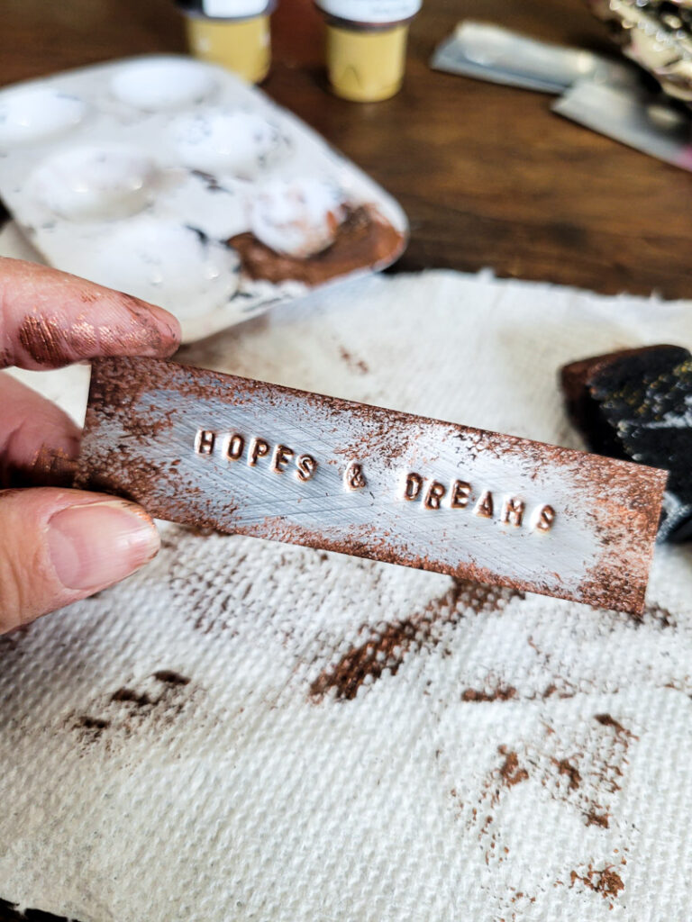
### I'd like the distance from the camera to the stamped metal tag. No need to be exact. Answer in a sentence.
As far as I can tell, the stamped metal tag is 131 millimetres from the camera.

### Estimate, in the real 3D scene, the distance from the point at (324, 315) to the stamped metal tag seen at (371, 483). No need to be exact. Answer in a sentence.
The real-world distance between the point at (324, 315) and the stamped metal tag seen at (371, 483) is approximately 64 millimetres.

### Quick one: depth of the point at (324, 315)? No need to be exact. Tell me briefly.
The point at (324, 315) sits 187 millimetres from the camera.

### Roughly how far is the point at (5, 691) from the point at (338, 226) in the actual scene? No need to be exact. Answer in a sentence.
distance from the point at (5, 691) to the point at (338, 226) is roughly 102 millimetres

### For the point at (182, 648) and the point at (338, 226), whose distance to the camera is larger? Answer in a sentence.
For the point at (182, 648) versus the point at (338, 226), the deeper object is the point at (338, 226).

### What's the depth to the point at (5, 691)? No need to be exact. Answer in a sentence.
The point at (5, 691) appears at a camera distance of 141 millimetres.

